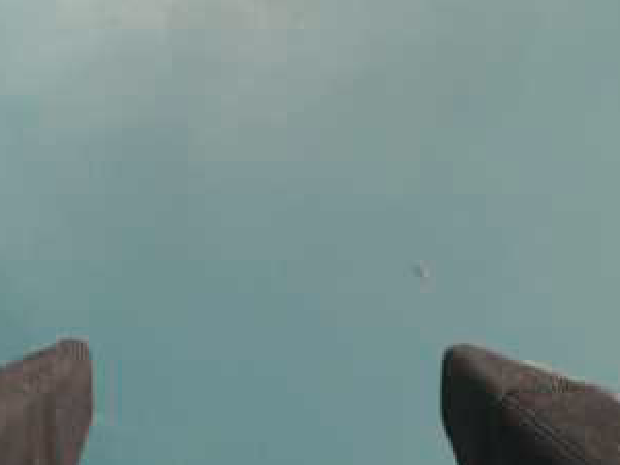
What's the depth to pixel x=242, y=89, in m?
0.309m

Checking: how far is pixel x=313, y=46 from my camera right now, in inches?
12.4in

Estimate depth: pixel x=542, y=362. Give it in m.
0.284m

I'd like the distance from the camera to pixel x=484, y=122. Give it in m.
0.311m

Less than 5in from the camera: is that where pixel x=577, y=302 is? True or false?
False

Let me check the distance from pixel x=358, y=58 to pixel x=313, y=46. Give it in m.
0.011m

